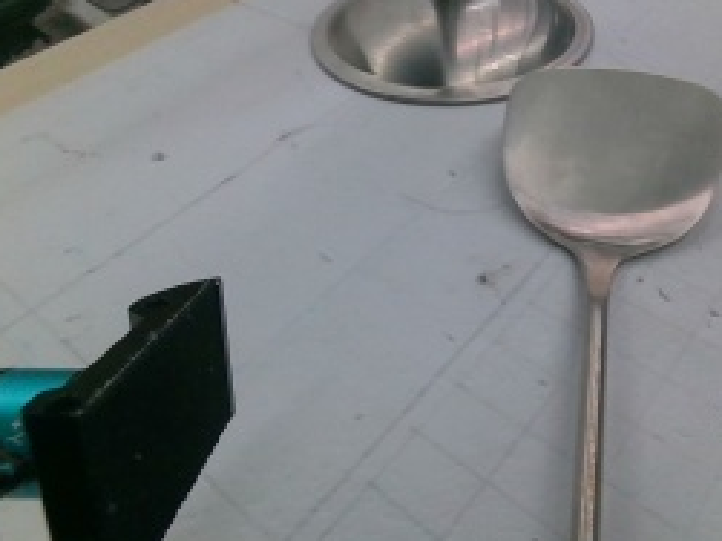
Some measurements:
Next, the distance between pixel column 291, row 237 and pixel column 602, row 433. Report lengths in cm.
about 13.1 cm

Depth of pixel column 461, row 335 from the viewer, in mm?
about 201 mm

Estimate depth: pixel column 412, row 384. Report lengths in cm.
about 19.0 cm

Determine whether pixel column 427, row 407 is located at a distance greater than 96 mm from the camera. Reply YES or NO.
YES

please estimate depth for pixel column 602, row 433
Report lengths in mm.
about 172 mm

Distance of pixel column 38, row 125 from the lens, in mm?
about 312 mm

